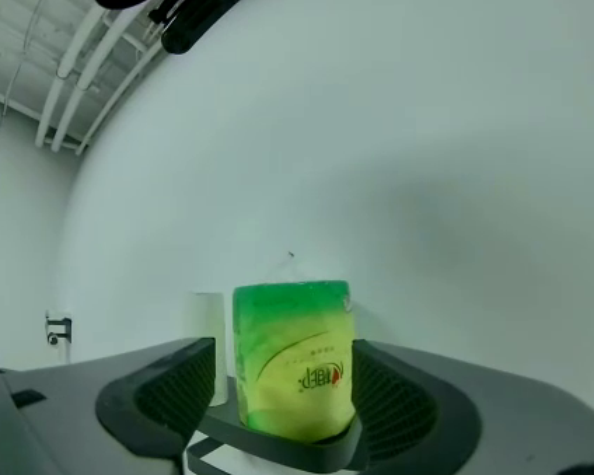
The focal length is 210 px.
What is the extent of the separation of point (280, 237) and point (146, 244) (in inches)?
12.84

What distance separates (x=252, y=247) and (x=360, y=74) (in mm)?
270

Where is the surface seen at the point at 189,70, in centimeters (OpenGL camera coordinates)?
(-34.1, 55.1, -54.1)

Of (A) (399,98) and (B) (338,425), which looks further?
(A) (399,98)

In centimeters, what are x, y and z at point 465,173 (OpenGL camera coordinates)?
(15.8, 6.0, -16.8)

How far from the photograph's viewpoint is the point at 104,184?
0.681m

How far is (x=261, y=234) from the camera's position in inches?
10.03

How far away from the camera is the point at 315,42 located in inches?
11.70

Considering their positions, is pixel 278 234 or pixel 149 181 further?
pixel 149 181

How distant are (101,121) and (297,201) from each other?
207.3 centimetres

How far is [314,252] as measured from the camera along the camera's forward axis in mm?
219

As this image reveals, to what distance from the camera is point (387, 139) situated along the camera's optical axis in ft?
0.686

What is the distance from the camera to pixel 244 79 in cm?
36.4

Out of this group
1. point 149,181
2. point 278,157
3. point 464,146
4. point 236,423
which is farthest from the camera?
point 149,181

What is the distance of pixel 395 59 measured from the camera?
223mm

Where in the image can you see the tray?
[296,450]

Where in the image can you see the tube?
(217,345)

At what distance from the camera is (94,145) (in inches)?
47.94

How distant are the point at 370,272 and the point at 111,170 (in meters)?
1.005

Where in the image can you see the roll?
[296, 352]
